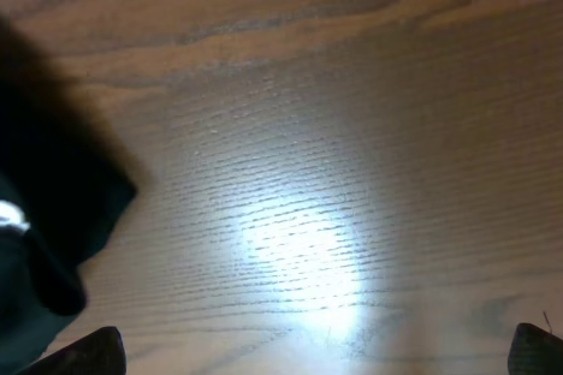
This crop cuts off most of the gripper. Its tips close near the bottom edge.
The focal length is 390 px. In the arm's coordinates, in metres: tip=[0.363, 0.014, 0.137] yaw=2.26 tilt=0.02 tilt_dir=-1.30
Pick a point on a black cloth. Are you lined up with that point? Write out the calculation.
Black cloth: at (9, 156)
Spot straight below the gripper: (321, 170)
Offset right in the image ≈ -0.180 m
Offset up in the image ≈ 0.011 m
Image right, in the arm's axes = (cos(yaw), sin(yaw)) = (cos(2.26), sin(2.26)) = (-0.636, 0.772)
Image up, in the arm's axes = (-sin(yaw), cos(yaw)) = (-0.772, -0.636)
Move = offset right * image right + offset up * image up = -0.180 * (-0.636, 0.772) + 0.011 * (-0.772, -0.636) = (0.106, -0.146) m
Target = tip + move = (0.363, 0.014) + (0.106, -0.146) = (0.469, -0.132) m
Distance to move = sqrt(0.106^2 + (-0.146)^2) = 0.180 m
Lined up (within 0.02 m)? 0.180 >= 0.02, so no
